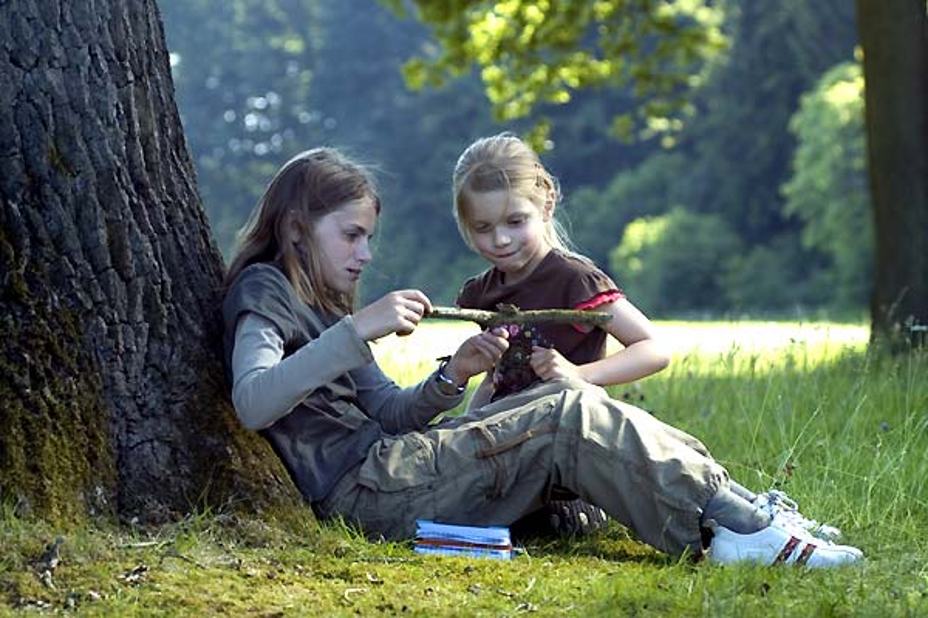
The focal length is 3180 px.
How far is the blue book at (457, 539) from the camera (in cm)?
886.7
